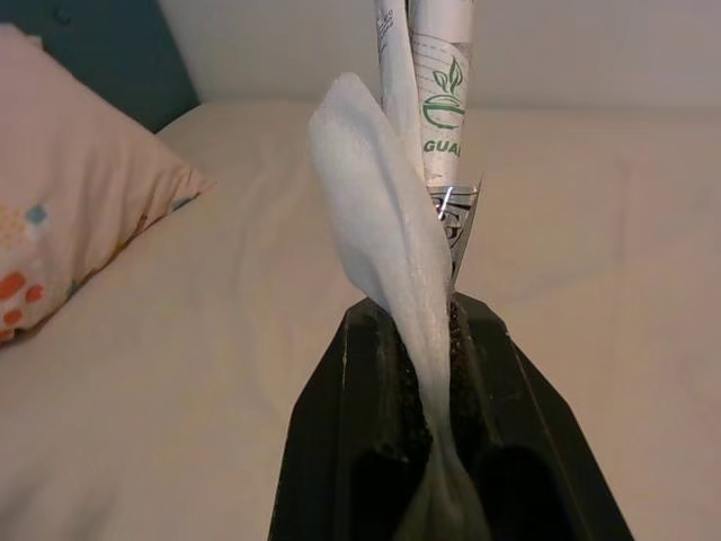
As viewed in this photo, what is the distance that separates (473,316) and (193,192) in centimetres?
77.8

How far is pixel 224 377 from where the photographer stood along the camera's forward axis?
47.5 cm

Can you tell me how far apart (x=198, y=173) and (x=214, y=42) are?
1.158 ft

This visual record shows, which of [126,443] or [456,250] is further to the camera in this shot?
[126,443]

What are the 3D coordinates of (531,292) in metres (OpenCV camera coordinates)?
(0.182, 0.028, 0.483)

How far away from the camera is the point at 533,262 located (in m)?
0.514

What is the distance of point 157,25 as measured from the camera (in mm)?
943

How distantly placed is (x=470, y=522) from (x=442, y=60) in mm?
92

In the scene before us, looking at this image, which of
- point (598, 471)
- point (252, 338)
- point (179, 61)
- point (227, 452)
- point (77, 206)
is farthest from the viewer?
point (179, 61)

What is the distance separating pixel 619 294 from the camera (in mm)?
460

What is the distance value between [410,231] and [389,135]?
0.077ft

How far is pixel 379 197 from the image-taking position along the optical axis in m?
0.083

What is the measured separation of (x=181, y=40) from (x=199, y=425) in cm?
88.5

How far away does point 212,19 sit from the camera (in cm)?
92.1

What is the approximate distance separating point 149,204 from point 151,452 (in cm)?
42.5

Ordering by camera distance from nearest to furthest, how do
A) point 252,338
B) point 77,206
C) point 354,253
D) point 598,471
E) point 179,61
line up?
1. point 598,471
2. point 354,253
3. point 252,338
4. point 77,206
5. point 179,61

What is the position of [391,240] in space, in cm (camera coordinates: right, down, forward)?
(0.5, -0.4, 7.8)

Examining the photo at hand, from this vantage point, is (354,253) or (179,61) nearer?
(354,253)

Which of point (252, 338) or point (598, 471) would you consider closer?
point (598, 471)

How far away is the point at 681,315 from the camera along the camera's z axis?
16.92 inches

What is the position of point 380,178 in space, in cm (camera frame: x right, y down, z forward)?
(0.4, -1.6, 8.5)

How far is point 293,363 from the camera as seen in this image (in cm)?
46.9

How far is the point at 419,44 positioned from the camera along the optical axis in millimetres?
103
